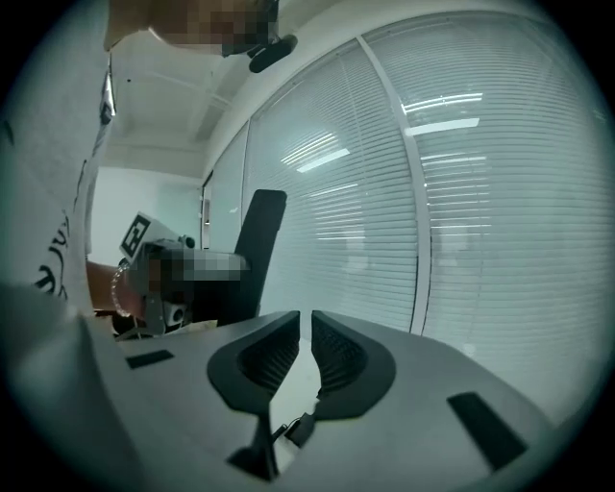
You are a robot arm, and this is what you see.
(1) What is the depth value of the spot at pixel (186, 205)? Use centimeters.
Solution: Estimated at 229.5 centimeters.
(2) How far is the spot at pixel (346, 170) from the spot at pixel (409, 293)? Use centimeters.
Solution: It's about 47.9 centimeters.
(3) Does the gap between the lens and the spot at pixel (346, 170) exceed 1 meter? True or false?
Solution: False
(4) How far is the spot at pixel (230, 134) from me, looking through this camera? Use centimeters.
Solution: 136.3 centimeters or so.
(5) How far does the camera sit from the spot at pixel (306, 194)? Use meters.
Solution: Looks like 0.639 meters.
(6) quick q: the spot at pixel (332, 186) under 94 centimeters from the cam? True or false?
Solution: True
